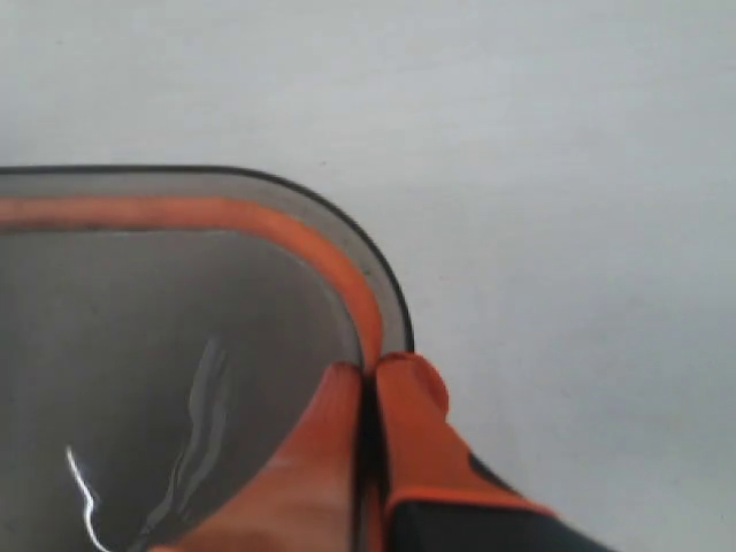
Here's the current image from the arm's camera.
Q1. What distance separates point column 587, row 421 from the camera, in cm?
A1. 20.7

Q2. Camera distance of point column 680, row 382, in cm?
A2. 21.2

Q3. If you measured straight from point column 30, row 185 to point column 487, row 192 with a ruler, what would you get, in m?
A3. 0.168

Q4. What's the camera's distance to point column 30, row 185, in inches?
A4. 8.1

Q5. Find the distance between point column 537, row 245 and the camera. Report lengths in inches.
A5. 8.6

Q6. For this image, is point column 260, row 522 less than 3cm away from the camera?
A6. Nope.

